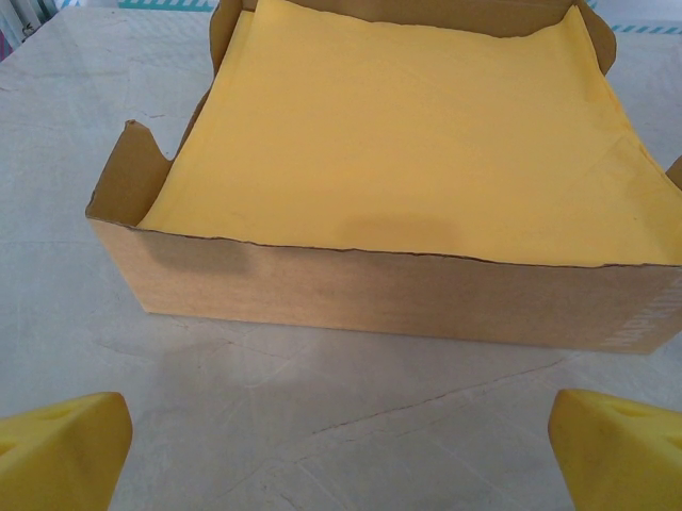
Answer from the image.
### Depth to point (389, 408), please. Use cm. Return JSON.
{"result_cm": 14.9}

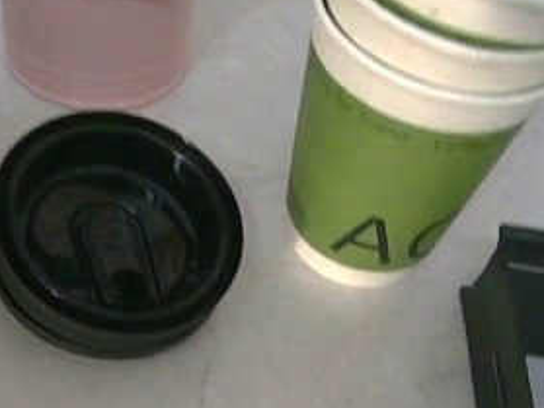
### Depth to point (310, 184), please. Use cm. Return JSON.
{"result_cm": 29.7}

